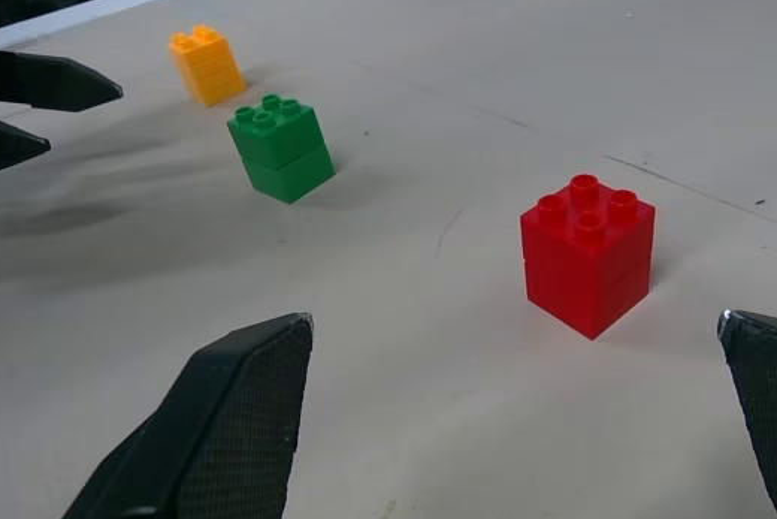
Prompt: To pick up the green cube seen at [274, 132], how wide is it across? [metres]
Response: 0.040 m.

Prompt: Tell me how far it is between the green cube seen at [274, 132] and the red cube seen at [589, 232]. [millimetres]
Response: 161 mm.

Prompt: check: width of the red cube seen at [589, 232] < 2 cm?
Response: No.

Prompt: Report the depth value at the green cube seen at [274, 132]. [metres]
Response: 0.264 m.

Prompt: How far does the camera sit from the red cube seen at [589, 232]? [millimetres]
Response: 168 mm.

